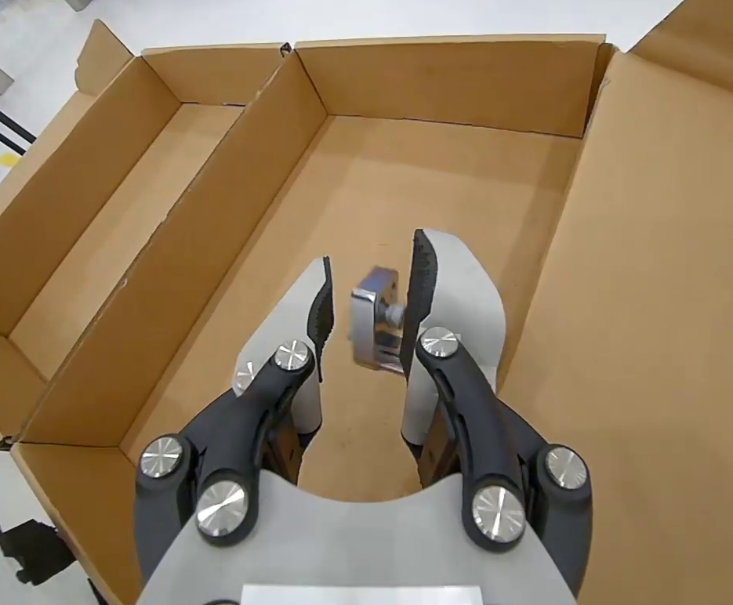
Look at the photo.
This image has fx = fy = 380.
1. What depth does the camera see pixel (495, 11) at? Use cm.
130.3 centimeters.
2. Is it pixel (302, 58) or pixel (528, 193) that's farther from the camera?
Pixel (302, 58).
3. Find the depth of pixel (105, 287). Use cm.
33.3 centimeters.
4. How far apart, point to point, are pixel (634, 67) and pixel (167, 497)? Use cm.
24.0 centimeters.
5. What depth would a depth sensor at the camera report for pixel (634, 67)? Use cm.
16.4 centimeters.
6. Along the camera's viewing axis, how much farther is pixel (217, 361) than pixel (167, 497)? Use cm.
19.3 centimeters.
7. If you stretched a string from pixel (105, 287) straight to pixel (217, 361), how long would it be? Use cm.
15.3 centimeters.
